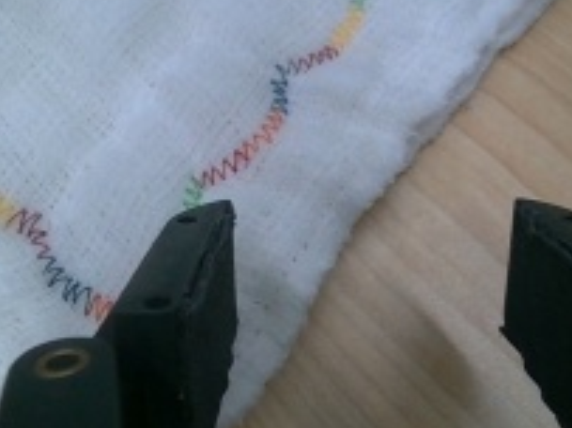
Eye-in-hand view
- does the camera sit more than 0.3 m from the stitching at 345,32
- no
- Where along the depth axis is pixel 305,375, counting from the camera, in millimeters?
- 115 mm
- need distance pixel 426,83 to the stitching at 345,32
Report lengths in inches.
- 0.9 in
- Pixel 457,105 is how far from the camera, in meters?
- 0.141 m
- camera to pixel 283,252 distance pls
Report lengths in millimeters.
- 104 mm
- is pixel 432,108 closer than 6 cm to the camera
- no
